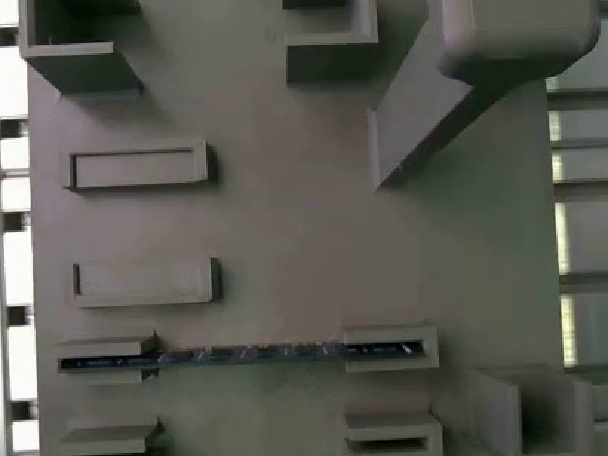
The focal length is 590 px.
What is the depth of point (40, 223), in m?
0.24
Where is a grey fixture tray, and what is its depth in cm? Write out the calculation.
Position in the image: (211, 213)
Opposite edges: (31, 221), (553, 201)
Span in the image = √((553 − 31)² + (221 − 201)²) = 522 px
Real span ≈ 21.8 cm
Depth = focal length × real span ÷ span in the image = 590 × 21.8 ÷ 522 = 24.6 cm
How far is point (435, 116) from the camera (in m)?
0.15
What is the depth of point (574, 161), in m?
0.25
